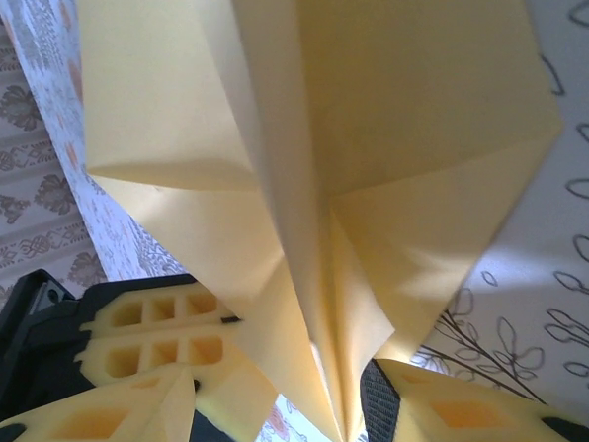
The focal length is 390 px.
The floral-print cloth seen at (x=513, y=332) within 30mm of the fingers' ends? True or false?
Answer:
false
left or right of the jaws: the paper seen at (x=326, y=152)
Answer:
right
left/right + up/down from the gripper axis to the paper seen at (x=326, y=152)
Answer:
right by 10mm, then up by 51mm
